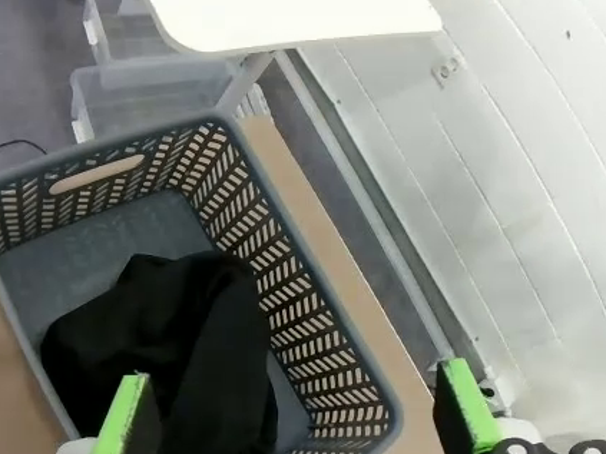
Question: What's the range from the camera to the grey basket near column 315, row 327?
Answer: approximately 0.427m

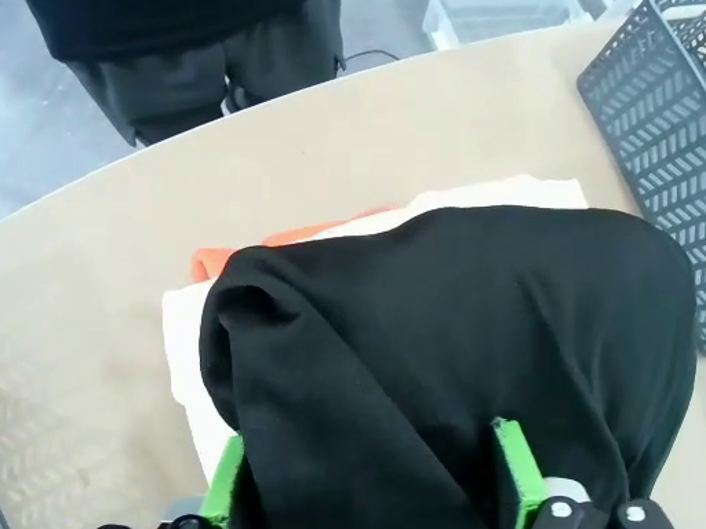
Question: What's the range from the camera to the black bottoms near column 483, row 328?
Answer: approximately 0.125m

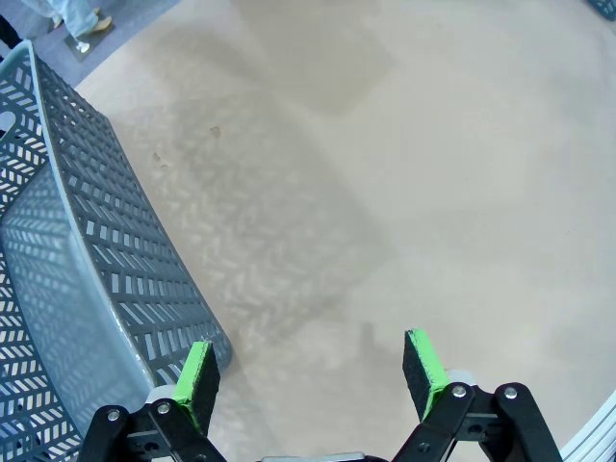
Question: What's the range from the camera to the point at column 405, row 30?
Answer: approximately 0.276m

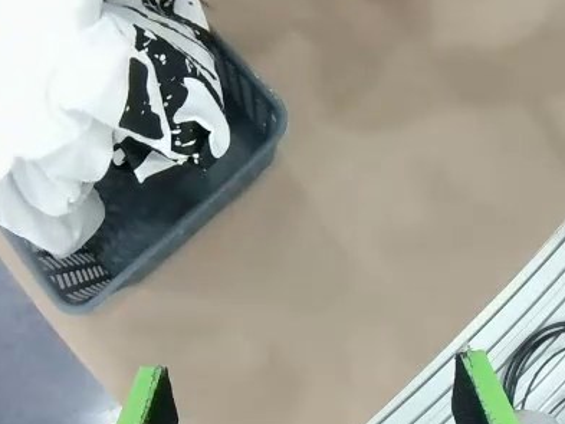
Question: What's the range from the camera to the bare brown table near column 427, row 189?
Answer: approximately 0.485m

